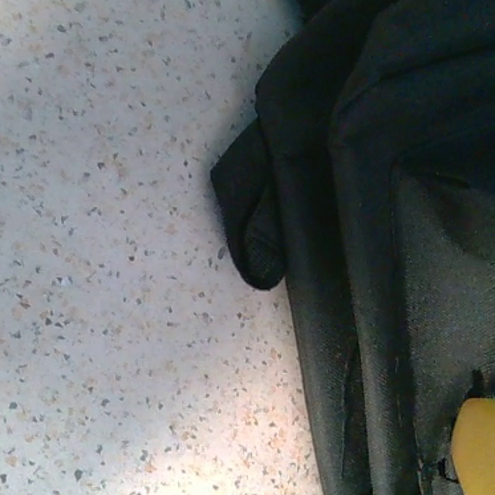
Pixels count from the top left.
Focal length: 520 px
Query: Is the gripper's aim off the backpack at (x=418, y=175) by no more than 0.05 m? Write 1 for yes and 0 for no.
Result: 0
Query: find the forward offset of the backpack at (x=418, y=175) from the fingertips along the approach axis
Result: 0.116 m.
